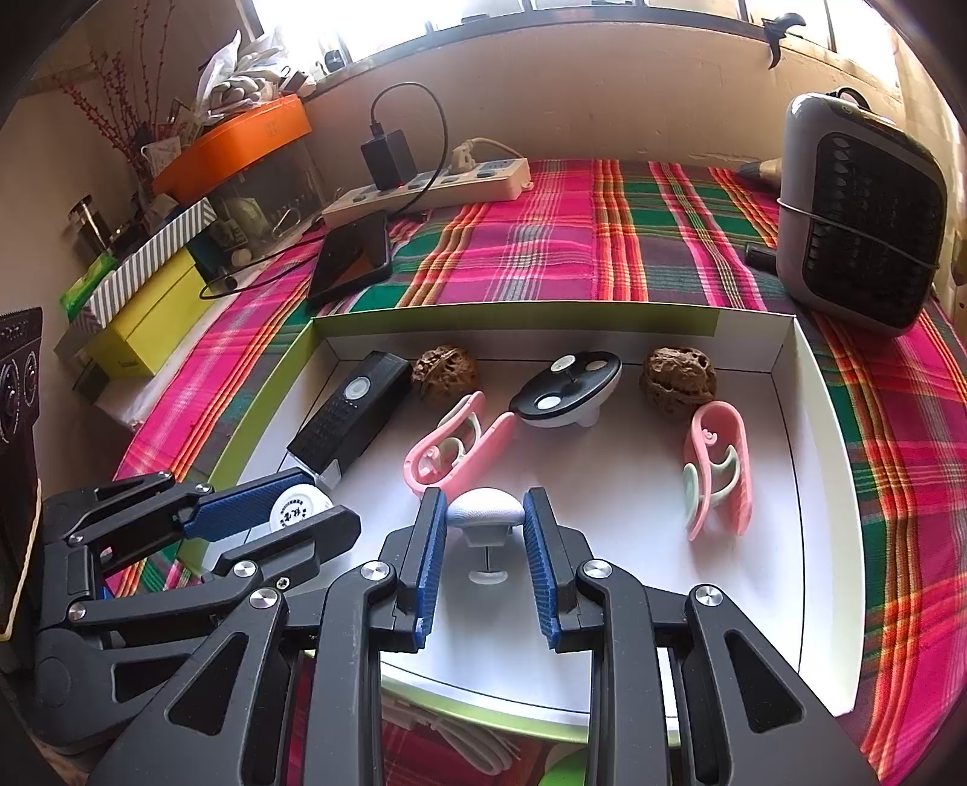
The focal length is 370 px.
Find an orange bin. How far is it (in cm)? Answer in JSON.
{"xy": [236, 139], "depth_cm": 31.0}
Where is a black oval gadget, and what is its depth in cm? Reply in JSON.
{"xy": [569, 390], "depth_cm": 13.4}
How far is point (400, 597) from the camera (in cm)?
7.4
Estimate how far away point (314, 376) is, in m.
0.197
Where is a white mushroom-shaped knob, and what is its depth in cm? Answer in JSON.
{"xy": [484, 506], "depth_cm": 11.2}
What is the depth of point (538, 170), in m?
0.378
